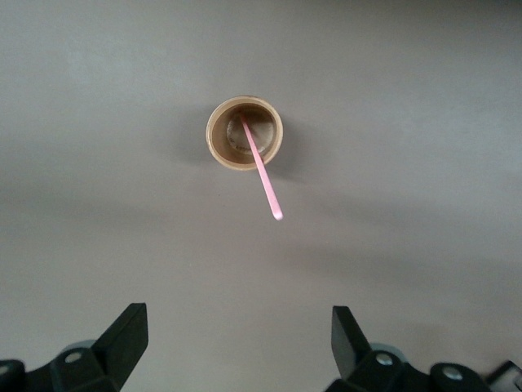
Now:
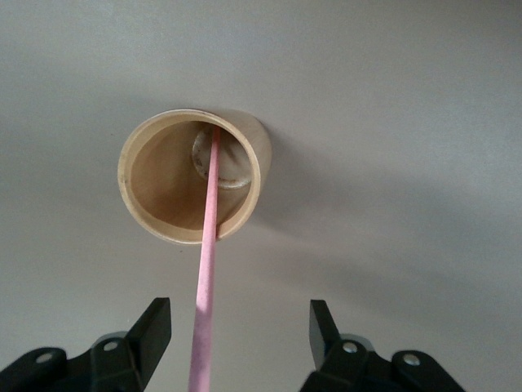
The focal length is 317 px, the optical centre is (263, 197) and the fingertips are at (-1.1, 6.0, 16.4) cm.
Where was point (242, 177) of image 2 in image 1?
[261, 146]
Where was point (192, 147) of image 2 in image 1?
[226, 131]
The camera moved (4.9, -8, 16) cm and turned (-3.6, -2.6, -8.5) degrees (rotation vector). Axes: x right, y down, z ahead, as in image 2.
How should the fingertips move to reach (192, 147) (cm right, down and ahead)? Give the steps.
Match in image 1: (226, 131)
Lens distortion: small
Without the rotation = (226, 131) rotated by (3.6, 2.6, 8.5) degrees = (252, 106)
Parallax in x = 252 - 192 = 60 px
Pixels from centre = 252 - 263 = -11 px
Depth = (focal length * move right - pixels from centre * move ahead) / parallax = (317 * 4.9 - (-11) * 16) / 60 = (1553.3 - (-176)) / 60 = 1729.3 / 60 = 28.8 cm
Right of the camera = (x - centre x) * depth / focal length = (192 - 263) * 28.8 / 317 = -6.5 cm
Down from the camera = (y - centre y) * depth / focal length = (147 - 197) * 28.8 / 317 = -4.5 cm
From the fingertips = (right, down, depth) - fingertips = (-6.5, -4.5, 28.8) - (-1.1, 6.0, 16.4) = (-5.4, -10.5, 12.4) cm
Between the fingers? no
